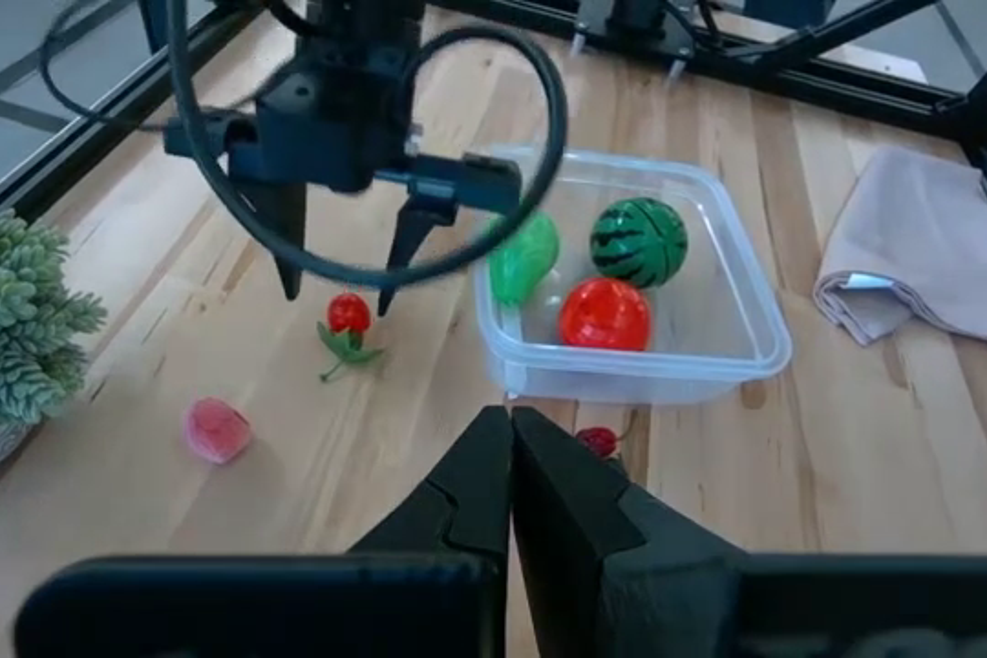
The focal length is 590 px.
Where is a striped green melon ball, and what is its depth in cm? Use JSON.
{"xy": [638, 240], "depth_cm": 36.3}
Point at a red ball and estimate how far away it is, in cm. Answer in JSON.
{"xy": [605, 313], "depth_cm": 33.9}
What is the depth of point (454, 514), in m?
0.065
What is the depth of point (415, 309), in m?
0.376
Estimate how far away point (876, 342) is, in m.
0.419
